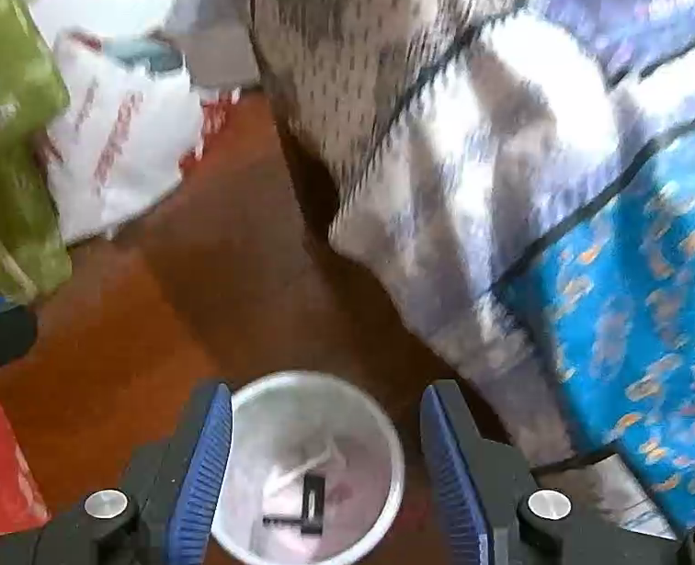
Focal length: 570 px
**how far away is point column 571, row 113 from the camera in this shot**
~267 mm

**Checking: how far is point column 146, row 420 from my camera right now?**
~704 mm

**Need depth of point column 317, row 180 from the camera.**
~678 mm

**what is distance of point column 186, row 186 to the camera**
~889 mm

**More than 100 mm between the camera and point column 654, row 256? Reply YES or NO.**
YES

